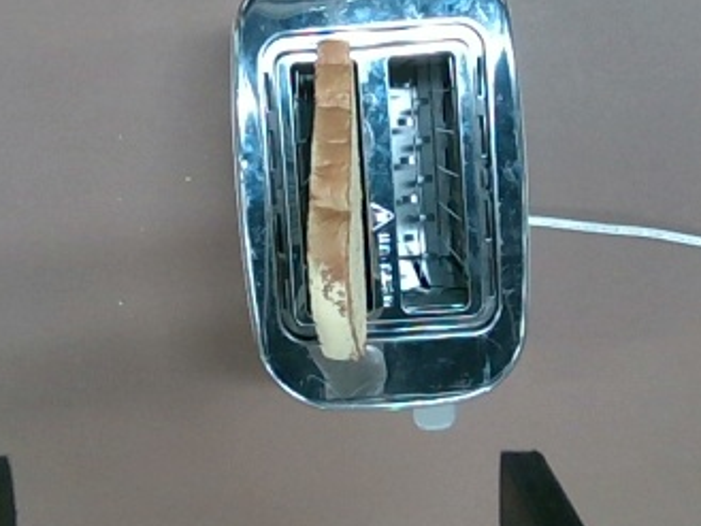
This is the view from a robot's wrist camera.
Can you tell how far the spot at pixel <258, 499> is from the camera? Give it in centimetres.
66.5 centimetres.
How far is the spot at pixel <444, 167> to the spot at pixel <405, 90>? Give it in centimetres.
4.9 centimetres.
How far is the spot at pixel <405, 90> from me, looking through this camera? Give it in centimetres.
46.1 centimetres.
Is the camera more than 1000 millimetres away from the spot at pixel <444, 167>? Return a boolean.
False
